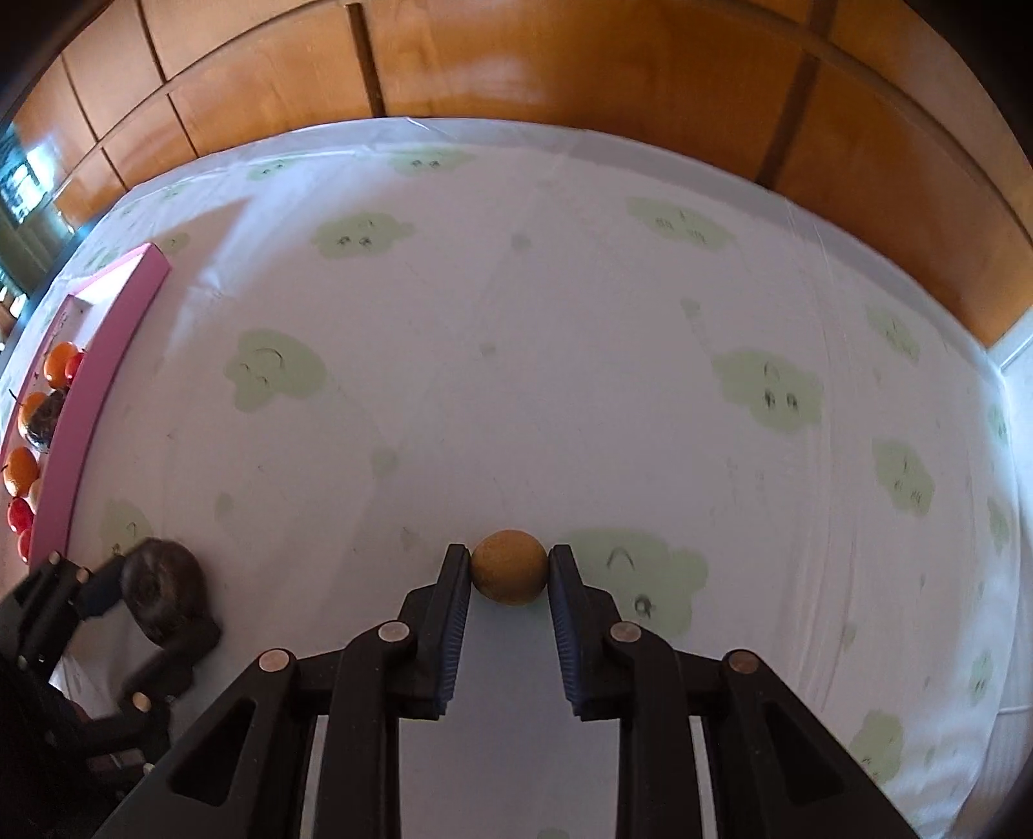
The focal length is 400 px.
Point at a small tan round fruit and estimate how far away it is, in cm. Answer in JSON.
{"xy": [507, 563], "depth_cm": 11.1}
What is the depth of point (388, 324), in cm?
16.8
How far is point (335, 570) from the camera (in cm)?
12.7
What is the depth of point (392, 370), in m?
0.16
